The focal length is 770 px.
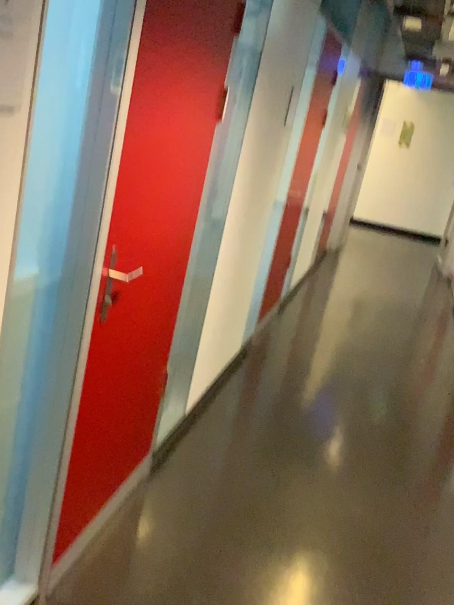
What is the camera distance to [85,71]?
186 cm

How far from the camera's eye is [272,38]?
11.8 feet

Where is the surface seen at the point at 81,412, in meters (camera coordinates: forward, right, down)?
(2.27, -0.44, 0.33)

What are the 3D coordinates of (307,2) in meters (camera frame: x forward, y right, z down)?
(4.20, 0.43, -1.62)

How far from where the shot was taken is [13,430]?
204 centimetres

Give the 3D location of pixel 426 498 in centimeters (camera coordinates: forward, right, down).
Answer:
(360, 92, 91)

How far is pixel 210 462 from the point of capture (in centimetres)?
351

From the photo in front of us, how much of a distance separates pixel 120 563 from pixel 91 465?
390 mm

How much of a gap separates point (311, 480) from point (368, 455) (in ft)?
1.74

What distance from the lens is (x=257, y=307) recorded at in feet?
16.2

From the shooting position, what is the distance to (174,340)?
127 inches

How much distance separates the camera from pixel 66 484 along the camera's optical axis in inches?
92.9

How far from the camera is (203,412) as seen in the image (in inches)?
160

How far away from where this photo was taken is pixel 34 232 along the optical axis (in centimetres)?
188

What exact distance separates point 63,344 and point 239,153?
1.64 metres

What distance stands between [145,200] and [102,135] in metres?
0.43
